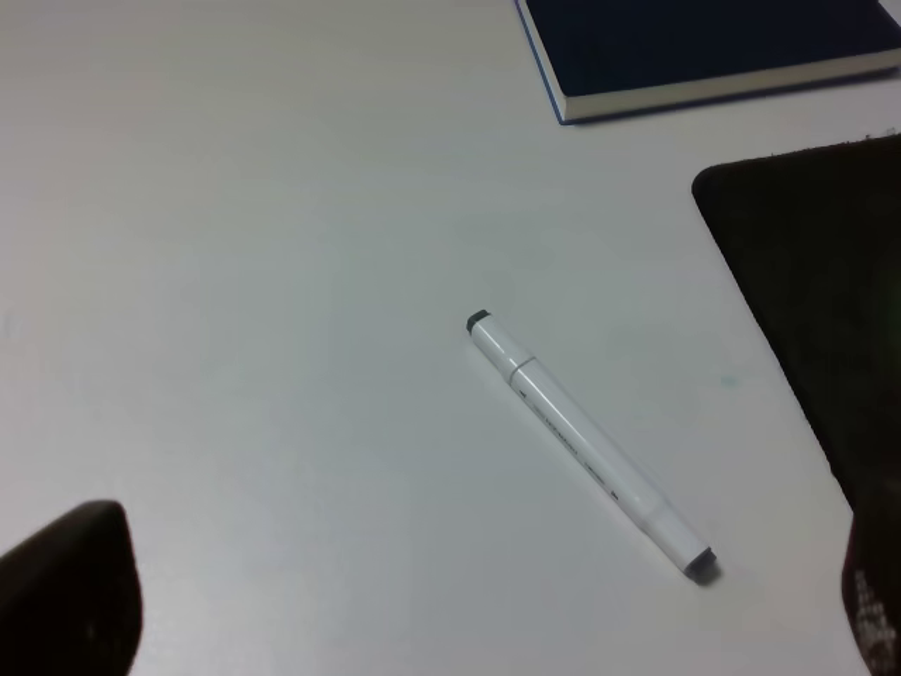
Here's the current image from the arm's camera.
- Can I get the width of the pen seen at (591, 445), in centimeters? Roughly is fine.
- about 2 cm
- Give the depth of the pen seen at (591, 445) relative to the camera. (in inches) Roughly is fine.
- about 15 in
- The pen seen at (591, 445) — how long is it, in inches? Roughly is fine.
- about 6 in
